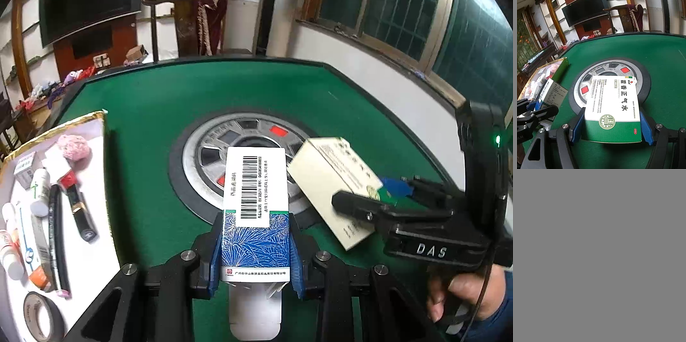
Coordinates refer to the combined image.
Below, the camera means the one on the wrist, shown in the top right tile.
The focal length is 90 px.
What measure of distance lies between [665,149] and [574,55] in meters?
0.524

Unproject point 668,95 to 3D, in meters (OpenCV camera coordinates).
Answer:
(0.142, 0.024, 0.145)

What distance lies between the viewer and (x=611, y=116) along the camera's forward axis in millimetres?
100

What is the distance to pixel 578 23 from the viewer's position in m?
1.907

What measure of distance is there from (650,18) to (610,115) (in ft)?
7.051

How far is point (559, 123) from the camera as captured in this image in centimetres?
18.8

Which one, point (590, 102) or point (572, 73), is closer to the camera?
point (590, 102)

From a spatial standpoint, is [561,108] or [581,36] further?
[581,36]

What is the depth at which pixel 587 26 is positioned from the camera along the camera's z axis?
202.5 centimetres

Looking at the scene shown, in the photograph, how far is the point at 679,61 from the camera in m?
0.197

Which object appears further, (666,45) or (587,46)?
(587,46)

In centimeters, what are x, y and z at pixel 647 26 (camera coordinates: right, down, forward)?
(97.6, -130.9, 145.2)

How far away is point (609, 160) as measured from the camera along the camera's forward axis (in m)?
0.105

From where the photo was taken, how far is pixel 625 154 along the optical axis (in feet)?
0.347

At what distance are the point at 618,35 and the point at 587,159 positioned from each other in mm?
604

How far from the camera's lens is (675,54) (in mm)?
226

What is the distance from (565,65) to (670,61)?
413mm
